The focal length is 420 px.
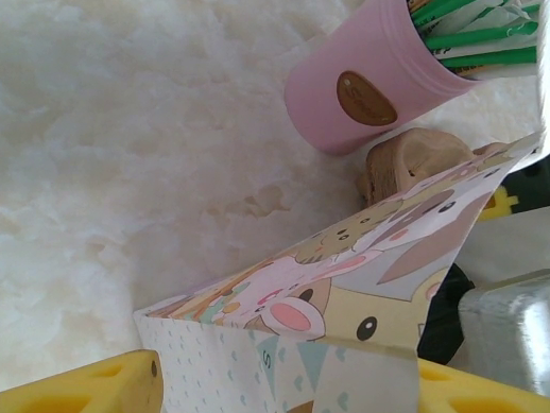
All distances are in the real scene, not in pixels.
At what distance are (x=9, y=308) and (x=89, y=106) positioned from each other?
156 millimetres

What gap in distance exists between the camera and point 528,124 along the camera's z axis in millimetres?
611

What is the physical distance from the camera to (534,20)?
229mm

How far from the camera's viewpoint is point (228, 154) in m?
0.367

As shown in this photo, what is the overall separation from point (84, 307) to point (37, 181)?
0.095 m

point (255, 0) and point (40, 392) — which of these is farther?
point (255, 0)

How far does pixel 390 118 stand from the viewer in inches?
13.47

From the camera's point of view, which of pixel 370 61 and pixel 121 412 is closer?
pixel 121 412

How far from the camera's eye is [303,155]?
1.329 feet

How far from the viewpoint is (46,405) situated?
0.226ft

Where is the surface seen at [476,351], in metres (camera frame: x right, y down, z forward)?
(0.061, 0.044, 0.125)

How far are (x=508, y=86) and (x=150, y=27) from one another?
0.507 m

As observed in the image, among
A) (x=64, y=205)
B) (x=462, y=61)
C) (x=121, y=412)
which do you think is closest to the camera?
(x=121, y=412)

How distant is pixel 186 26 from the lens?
0.376 m

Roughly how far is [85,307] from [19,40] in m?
0.202

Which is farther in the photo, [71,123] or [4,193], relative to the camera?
[71,123]

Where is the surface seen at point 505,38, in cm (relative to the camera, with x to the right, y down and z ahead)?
(12.9, -9.4, 23.7)

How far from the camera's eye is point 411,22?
0.274 meters

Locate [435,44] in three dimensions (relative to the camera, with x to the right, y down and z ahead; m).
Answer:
(0.103, -0.104, 0.272)

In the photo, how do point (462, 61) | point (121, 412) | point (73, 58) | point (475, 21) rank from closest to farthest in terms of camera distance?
point (121, 412), point (475, 21), point (462, 61), point (73, 58)

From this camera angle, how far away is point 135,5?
356mm

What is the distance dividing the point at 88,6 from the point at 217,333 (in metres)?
0.310
